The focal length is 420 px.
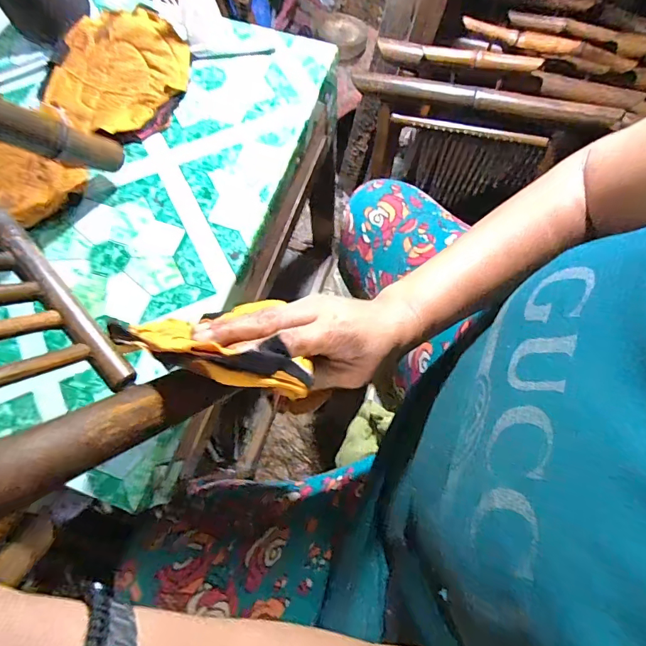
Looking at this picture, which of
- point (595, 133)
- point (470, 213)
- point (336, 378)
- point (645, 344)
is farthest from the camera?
point (470, 213)

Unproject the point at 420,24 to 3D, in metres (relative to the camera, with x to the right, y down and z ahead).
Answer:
(0.147, -0.451, 0.620)

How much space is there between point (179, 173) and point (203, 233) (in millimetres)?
80

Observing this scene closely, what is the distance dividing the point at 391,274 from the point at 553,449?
0.32m

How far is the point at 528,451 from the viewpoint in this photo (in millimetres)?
204

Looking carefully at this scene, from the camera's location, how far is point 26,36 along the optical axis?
0.50m

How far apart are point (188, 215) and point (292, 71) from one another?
0.22m

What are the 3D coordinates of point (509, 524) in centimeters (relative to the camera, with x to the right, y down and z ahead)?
(8.3, 9.0, 19.2)

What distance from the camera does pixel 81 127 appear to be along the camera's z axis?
0.45 meters

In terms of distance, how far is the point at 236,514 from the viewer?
0.43 meters

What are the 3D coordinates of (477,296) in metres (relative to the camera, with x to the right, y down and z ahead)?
(0.122, -0.021, 0.333)

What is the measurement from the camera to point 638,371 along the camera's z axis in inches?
7.04

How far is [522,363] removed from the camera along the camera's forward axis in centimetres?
23.6

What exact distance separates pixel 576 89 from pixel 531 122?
0.219 feet

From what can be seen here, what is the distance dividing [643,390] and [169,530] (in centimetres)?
41.5

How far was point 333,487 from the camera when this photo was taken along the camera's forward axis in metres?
0.46

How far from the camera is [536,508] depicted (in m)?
0.19

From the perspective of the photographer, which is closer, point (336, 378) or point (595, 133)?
point (336, 378)

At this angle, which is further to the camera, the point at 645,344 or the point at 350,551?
the point at 350,551

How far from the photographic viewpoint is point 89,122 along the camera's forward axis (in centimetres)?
45.5

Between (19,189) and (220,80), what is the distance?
249 mm

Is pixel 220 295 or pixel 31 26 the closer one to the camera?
pixel 220 295

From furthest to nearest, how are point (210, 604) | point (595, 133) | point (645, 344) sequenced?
point (595, 133) > point (210, 604) > point (645, 344)
